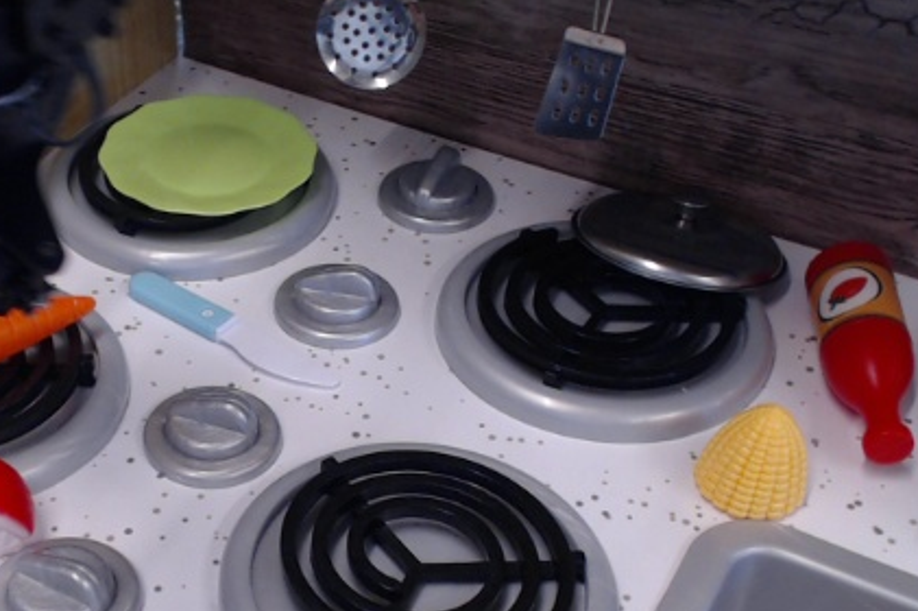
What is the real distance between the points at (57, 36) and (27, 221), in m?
0.068
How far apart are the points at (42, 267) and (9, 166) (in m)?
0.037
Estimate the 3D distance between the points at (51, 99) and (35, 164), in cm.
2.5
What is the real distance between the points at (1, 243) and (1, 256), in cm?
0.4
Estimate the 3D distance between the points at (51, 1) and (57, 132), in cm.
8.6
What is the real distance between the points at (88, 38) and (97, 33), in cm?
0.4
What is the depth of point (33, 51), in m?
0.352
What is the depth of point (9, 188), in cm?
40.8
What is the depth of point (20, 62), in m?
0.366
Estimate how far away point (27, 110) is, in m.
0.391
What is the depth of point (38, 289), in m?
0.414
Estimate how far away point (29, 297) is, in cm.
41.5
